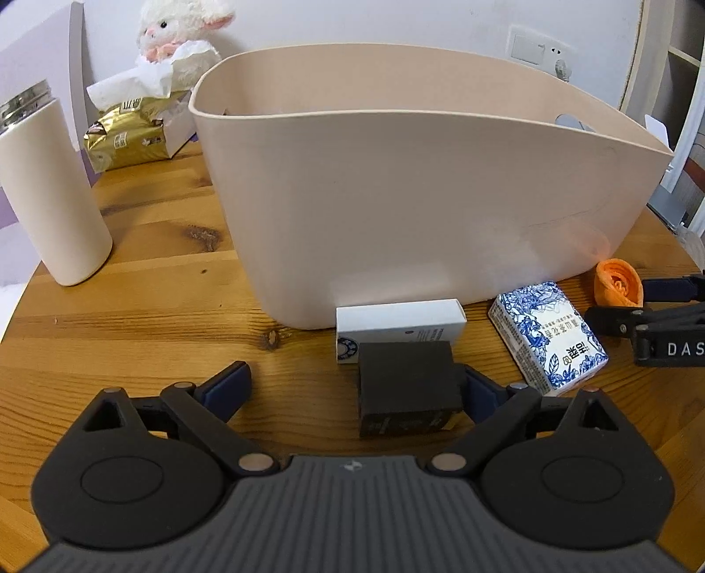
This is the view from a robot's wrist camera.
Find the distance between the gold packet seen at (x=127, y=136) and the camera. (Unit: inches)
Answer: 11.4 in
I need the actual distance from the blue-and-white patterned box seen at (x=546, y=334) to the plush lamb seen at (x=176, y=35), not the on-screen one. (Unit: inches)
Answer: 20.5 in
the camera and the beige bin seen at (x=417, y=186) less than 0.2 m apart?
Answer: yes
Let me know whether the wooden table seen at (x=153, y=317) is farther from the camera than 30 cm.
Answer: no
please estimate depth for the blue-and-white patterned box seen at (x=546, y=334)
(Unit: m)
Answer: 0.150 m
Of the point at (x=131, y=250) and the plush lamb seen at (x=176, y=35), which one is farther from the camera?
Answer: the plush lamb seen at (x=176, y=35)
